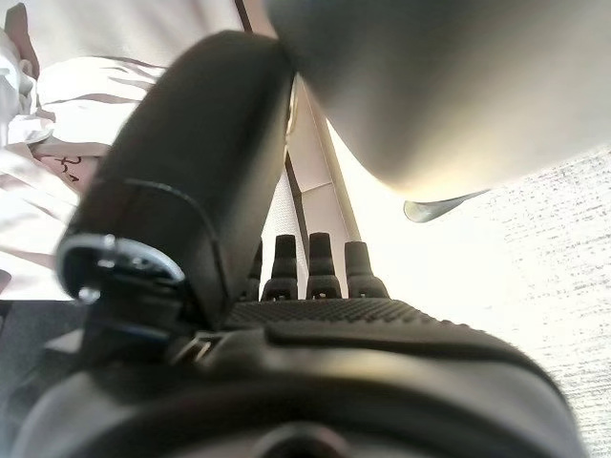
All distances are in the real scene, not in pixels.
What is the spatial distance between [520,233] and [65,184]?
2.362 feet

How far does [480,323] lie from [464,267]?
0.396 ft

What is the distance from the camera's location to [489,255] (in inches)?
22.62

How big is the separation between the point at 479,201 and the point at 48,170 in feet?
2.245

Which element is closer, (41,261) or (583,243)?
(41,261)

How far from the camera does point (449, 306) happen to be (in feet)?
2.017

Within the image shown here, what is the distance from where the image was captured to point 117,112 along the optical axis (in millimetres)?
328

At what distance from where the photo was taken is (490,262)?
0.576 metres

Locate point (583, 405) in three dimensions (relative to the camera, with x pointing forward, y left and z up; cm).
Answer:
(53.3, -58.2, -34.4)

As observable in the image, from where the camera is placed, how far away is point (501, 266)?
56.8cm

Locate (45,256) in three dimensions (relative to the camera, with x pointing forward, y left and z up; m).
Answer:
(0.261, 0.215, -0.026)

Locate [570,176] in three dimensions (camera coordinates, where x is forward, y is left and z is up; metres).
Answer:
(0.510, -0.519, 0.091)

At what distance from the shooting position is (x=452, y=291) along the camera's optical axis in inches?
23.97

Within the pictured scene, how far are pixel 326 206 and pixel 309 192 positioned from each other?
0.118ft

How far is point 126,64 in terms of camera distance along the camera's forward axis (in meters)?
0.334

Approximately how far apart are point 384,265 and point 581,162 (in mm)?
395

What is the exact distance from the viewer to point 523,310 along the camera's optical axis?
1.837 feet

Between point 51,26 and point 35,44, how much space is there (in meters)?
0.028

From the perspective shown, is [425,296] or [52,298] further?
[425,296]

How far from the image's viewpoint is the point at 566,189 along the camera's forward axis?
20.24 inches
